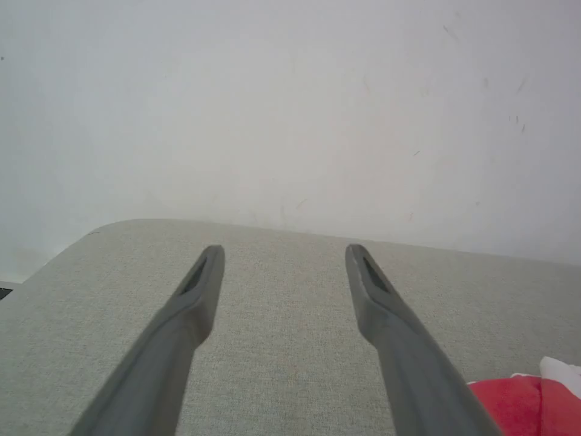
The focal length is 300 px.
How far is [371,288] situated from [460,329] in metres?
0.266

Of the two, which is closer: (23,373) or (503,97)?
(23,373)

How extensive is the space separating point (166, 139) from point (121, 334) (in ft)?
1.307

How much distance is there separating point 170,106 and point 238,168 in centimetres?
16.0

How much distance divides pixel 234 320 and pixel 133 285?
125 mm

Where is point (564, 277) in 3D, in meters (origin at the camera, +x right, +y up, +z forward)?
(0.386, -0.084, 0.404)

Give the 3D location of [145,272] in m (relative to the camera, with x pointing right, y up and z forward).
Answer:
(-0.165, -0.062, 0.345)

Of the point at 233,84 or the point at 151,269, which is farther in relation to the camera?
the point at 233,84

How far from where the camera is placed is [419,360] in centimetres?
6.2

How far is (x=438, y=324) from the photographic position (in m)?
0.290

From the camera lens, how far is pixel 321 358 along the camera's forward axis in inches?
9.84

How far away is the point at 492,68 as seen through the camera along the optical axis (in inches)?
18.46

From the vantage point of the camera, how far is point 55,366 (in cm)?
23.4

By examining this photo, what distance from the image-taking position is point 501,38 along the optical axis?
1.467 feet

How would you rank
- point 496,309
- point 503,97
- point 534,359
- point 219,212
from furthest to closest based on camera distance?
1. point 219,212
2. point 503,97
3. point 496,309
4. point 534,359

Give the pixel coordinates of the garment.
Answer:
(552, 400)

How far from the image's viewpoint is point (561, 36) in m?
0.438

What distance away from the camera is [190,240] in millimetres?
419
